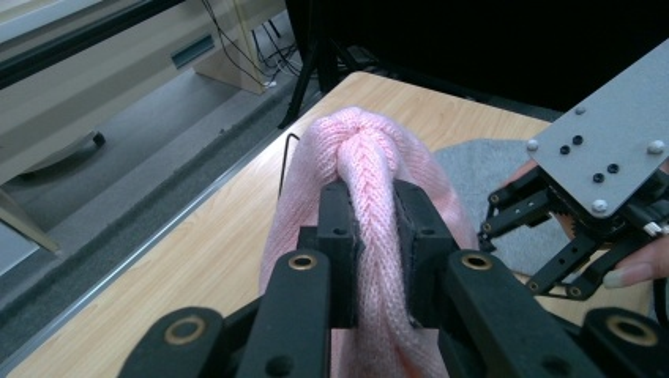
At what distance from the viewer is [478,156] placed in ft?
1.870

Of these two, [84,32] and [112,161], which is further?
[112,161]

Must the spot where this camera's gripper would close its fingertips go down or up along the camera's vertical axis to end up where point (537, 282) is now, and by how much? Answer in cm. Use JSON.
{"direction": "down", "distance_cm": 5.4}

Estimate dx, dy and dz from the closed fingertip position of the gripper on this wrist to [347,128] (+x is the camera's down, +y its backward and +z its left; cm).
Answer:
(-2.8, -0.3, 0.5)

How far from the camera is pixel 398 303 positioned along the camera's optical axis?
8.2cm

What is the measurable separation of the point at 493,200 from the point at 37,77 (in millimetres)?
1382

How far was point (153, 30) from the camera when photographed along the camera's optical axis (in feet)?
4.246

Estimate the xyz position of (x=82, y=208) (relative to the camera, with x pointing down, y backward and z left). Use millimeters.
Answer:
(83, -1431, 1063)

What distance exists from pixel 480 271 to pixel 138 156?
71.89 inches

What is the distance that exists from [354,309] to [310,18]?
5.190 feet

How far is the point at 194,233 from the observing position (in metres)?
0.537

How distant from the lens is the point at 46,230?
1.374 meters

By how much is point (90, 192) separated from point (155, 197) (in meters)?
0.327

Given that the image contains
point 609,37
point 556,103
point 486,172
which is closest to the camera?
point 486,172

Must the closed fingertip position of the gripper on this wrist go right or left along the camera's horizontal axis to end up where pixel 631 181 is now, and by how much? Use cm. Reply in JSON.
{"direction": "right", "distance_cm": 12.5}

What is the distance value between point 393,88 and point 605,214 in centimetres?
61.6

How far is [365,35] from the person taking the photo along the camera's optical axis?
1.748 meters

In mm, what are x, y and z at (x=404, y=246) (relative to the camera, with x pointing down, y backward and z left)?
(14, -85, -17)

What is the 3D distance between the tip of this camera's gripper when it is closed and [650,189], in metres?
0.154

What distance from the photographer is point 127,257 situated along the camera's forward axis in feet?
4.085

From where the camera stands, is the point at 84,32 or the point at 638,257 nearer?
the point at 638,257

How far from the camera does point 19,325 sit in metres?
1.123

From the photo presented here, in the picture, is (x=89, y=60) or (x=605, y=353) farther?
(x=89, y=60)

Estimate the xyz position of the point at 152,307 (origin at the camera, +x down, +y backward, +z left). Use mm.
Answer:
(162, -463, 249)

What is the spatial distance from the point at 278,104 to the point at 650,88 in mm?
1713

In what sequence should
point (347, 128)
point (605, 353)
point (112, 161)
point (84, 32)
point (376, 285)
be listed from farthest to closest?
point (112, 161)
point (84, 32)
point (347, 128)
point (376, 285)
point (605, 353)

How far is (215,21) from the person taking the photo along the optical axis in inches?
57.89
